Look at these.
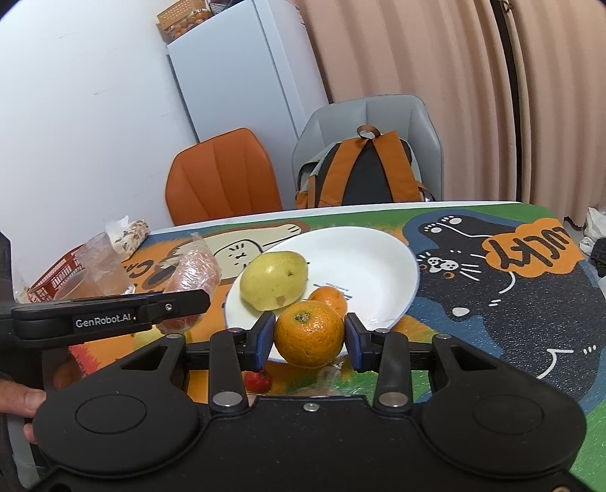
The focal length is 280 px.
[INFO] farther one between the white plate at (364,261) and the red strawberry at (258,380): The white plate.
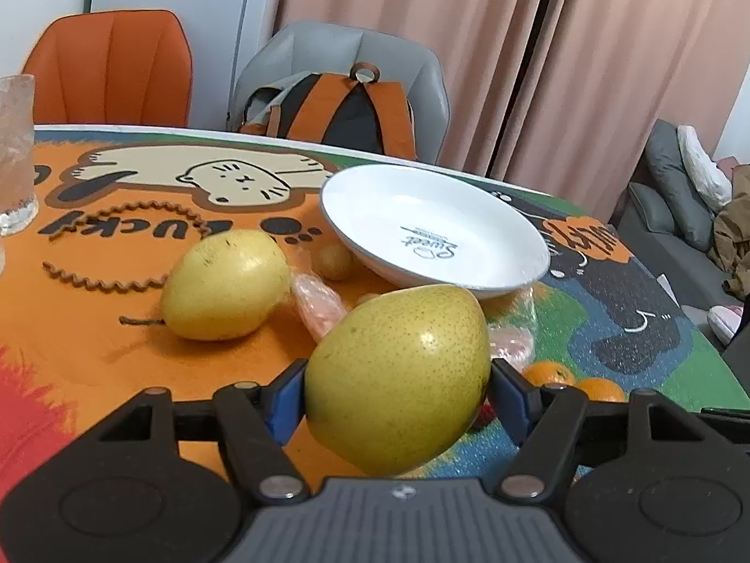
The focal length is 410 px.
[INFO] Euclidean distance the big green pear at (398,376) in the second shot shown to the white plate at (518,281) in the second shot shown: 21.2 centimetres.
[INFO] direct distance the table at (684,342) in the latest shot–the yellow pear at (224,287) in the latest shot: 43.5 centimetres.
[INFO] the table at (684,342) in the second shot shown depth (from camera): 36.3 centimetres.
